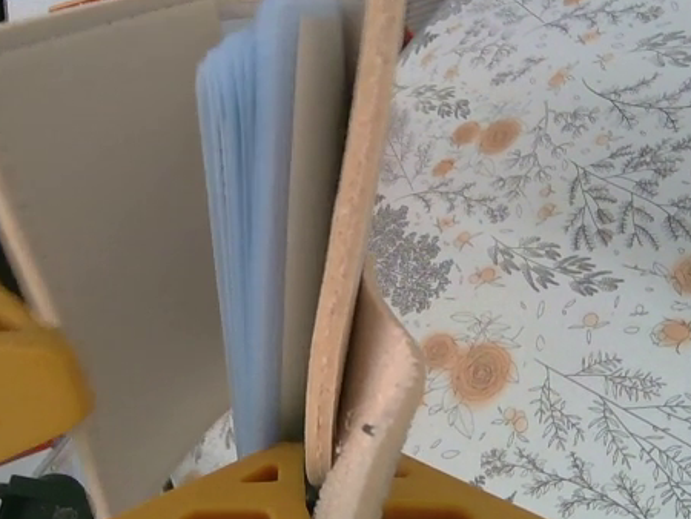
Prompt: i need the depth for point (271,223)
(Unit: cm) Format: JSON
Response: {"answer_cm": 7.8}

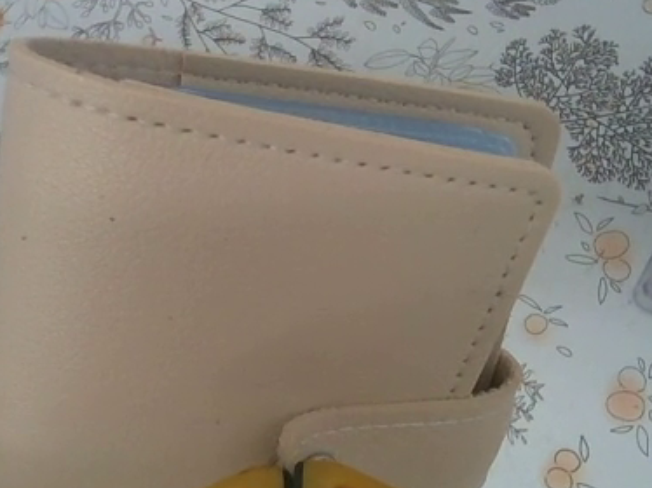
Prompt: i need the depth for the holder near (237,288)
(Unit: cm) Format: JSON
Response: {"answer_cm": 8.3}

